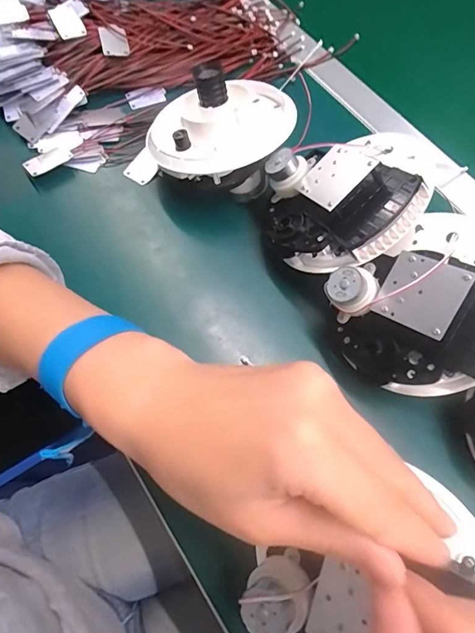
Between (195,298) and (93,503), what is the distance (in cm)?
20.8

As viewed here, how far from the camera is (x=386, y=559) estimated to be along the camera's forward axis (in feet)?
0.424

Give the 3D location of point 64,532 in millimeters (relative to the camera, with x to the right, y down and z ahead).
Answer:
(-151, 189, 351)

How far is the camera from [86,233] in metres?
0.340

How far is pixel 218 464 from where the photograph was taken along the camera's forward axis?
0.129 m

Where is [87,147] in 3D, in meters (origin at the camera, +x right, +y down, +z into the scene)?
(-0.137, -0.155, 0.368)

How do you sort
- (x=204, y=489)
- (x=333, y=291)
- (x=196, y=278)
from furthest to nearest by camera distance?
(x=196, y=278), (x=333, y=291), (x=204, y=489)

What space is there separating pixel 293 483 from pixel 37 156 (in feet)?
1.197

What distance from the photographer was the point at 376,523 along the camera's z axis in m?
0.127

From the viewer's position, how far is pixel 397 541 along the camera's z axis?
0.423 feet

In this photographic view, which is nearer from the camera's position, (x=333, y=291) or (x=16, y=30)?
(x=333, y=291)

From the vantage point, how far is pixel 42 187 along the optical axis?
36.0 centimetres

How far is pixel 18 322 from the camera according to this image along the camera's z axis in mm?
219

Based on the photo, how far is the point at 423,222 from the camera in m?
0.286

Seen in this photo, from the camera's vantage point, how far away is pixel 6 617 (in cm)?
27.5

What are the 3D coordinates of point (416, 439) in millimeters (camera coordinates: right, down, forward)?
(131, 90, 295)

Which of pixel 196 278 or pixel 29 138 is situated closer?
pixel 196 278

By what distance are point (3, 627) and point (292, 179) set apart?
373 mm

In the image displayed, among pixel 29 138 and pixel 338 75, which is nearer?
pixel 29 138

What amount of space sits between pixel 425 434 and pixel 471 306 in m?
0.102

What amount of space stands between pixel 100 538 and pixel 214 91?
382 millimetres

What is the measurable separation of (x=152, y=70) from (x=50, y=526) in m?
0.442

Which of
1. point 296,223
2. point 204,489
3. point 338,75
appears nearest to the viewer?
point 204,489
